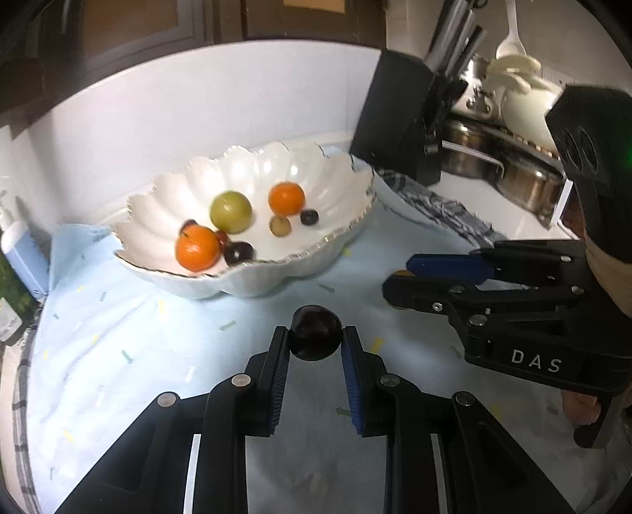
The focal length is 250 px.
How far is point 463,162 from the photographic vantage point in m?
0.415

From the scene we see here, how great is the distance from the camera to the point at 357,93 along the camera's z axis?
1.374 ft

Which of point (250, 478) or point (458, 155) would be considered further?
point (458, 155)

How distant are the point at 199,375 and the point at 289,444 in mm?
82

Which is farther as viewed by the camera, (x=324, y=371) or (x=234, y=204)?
(x=234, y=204)

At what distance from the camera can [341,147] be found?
0.453 m

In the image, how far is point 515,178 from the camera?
0.341 metres

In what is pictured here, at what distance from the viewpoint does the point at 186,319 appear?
0.190 meters

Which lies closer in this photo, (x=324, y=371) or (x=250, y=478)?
(x=250, y=478)

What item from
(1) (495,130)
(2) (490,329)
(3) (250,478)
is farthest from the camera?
(1) (495,130)

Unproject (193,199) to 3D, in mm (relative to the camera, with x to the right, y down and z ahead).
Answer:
(-168, -81, 310)

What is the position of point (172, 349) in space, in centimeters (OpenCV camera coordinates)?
(-11.6, 7.3, 16.8)

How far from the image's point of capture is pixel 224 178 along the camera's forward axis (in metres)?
0.335

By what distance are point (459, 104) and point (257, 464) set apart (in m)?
0.569

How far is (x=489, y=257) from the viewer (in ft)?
0.419

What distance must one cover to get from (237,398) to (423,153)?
0.395 meters

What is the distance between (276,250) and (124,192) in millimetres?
267

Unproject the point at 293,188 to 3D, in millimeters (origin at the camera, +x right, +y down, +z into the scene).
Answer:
(-26, -80, 284)

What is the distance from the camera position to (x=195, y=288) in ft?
0.518

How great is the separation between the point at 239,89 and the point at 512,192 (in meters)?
0.509

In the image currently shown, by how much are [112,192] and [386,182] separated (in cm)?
42.9

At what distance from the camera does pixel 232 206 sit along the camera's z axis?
0.250m

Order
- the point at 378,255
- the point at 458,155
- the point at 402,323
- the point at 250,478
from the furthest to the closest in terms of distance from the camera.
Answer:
the point at 458,155, the point at 378,255, the point at 402,323, the point at 250,478
